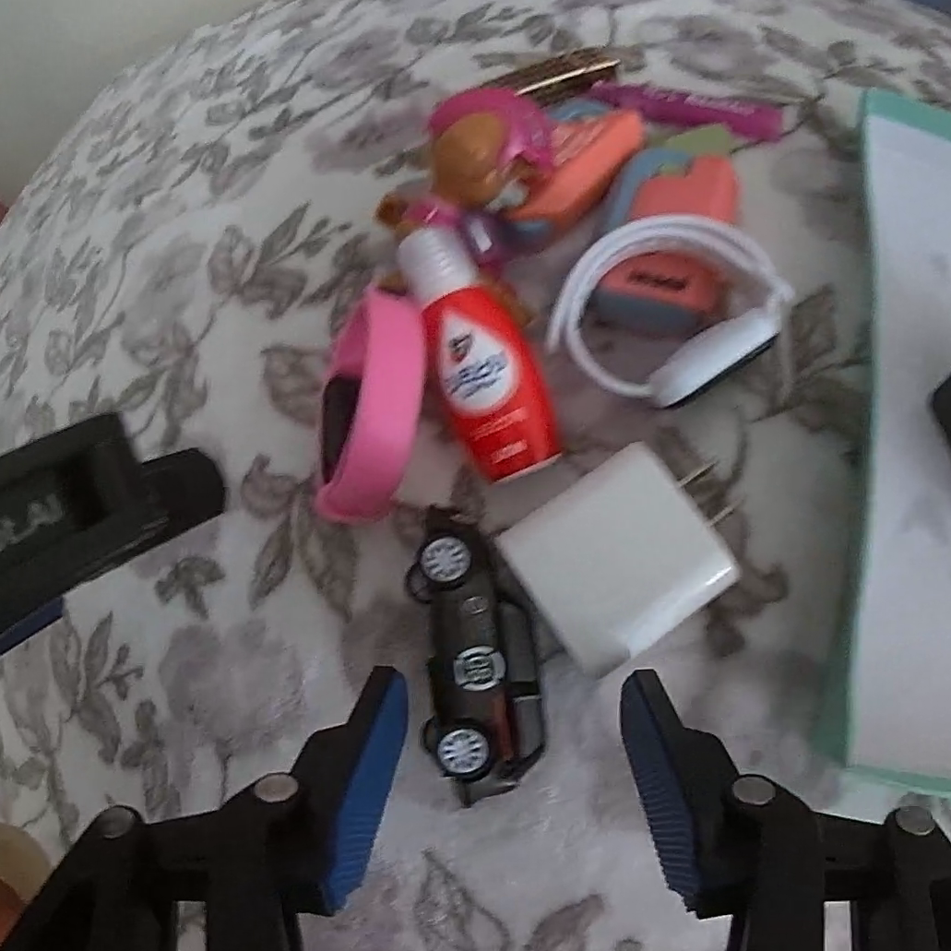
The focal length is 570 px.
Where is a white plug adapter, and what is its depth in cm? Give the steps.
Position in the image: (618, 558)
Endpoints: (543, 612), (694, 507)
Size in the image = sqrt((694 - 543)^2 + (612 - 507)^2) = 184 px
Physical size ≈ 4.2 cm
Depth = focal length * physical size / size in the image = 570 * 4.2 / 184 = 13.0 cm
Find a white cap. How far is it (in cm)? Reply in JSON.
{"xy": [433, 258], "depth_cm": 14.4}
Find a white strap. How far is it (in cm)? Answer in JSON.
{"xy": [716, 242], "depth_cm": 12.5}
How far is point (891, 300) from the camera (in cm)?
14.4
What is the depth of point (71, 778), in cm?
18.4
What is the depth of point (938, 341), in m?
0.137
